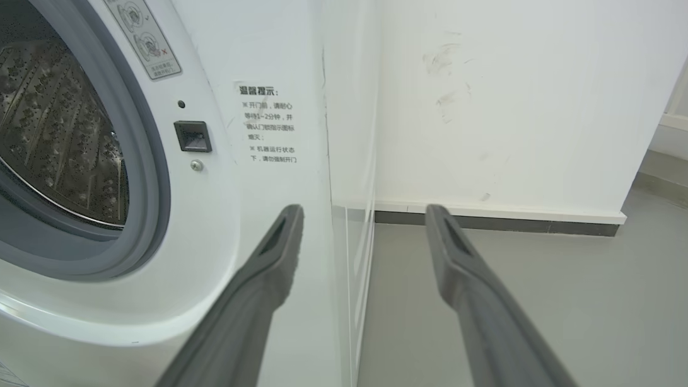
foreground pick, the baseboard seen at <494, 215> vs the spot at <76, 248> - The spot at <76, 248>
